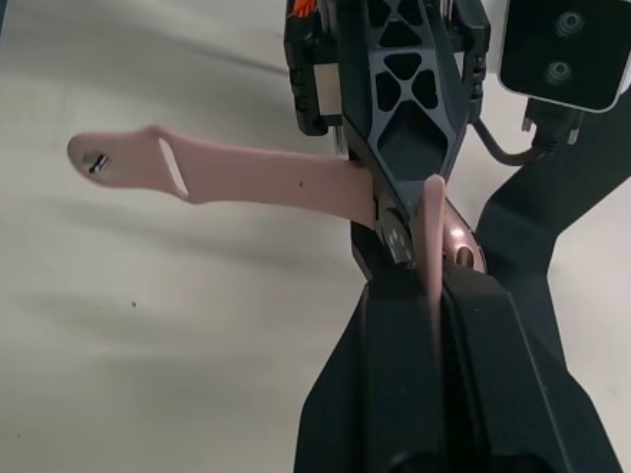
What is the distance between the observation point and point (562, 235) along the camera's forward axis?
0.345 m

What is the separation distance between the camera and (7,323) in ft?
0.558

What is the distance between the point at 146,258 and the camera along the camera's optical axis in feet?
0.665

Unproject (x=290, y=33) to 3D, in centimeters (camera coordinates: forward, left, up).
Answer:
(16.1, 0.7, 5.8)

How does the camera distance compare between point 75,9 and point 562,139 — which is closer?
point 562,139

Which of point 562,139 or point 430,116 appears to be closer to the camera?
point 430,116

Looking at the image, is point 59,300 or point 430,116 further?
point 59,300

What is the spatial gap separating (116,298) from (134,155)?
68 mm

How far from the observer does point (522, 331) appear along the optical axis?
69 mm

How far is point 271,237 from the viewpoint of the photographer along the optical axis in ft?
0.761

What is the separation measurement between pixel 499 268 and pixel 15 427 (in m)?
0.222

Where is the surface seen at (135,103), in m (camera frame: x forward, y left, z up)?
(0.244, 0.076, 0.056)

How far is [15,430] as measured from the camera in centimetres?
15.6

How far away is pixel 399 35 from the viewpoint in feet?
0.436

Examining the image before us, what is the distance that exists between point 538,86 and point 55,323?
0.171 m

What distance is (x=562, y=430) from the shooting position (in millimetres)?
60

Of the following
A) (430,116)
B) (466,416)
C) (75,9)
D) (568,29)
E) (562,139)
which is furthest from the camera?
(75,9)

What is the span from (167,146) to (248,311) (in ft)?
0.291

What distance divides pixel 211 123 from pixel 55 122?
0.064 meters

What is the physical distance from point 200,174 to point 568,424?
99mm

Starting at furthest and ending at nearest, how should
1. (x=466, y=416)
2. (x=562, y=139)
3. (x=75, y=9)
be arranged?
(x=75, y=9) > (x=562, y=139) > (x=466, y=416)

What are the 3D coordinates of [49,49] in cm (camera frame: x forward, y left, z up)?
(24.0, 11.0, 7.8)

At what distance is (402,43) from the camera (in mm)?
134
